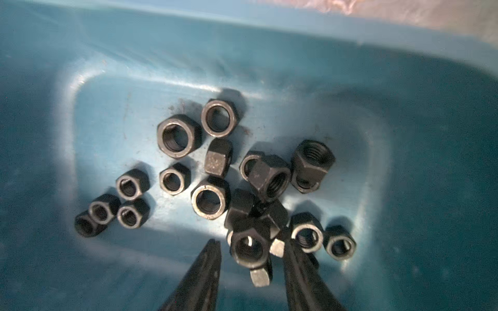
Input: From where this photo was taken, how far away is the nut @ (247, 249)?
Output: approx. 9.7 cm
